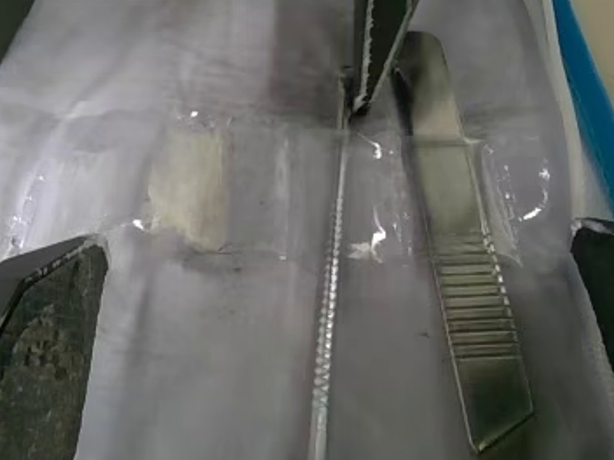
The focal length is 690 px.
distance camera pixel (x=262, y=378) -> It's roughly 0.095 metres from the lens.
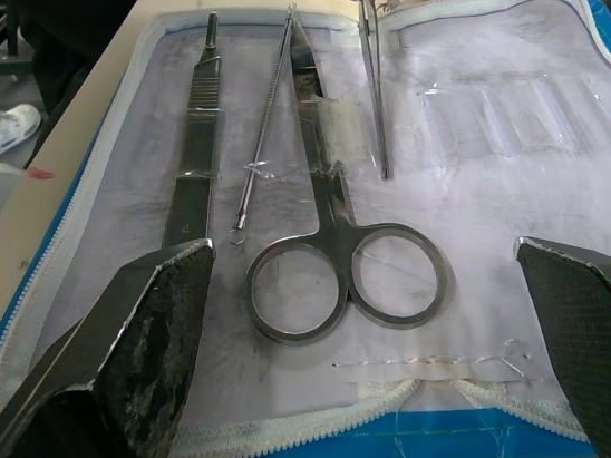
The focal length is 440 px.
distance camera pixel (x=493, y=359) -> It's roughly 0.082 metres from the lens.
